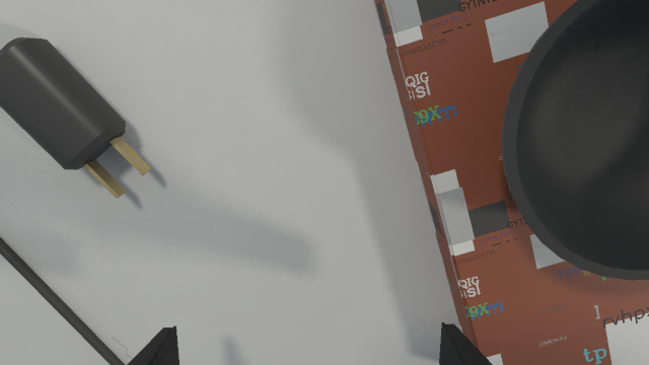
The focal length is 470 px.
In the wrist camera image, the vertical offset of the book from the gripper's pointing line is 4.5 cm up.
Getting the TCP in line with the plug takes 7.8 cm to the left and 7.4 cm up.
Relative to the gripper, the book is on the right.
Straight-line range from the fingertips to the bowl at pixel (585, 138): 10.8 cm.
Seen from the wrist camera, the spot at pixel (332, 201) sits off the gripper axis vertically, at 3.7 cm up.
The end-effector-frame vertical offset from the gripper line to the spot at pixel (400, 39) comes out to 9.5 cm up.
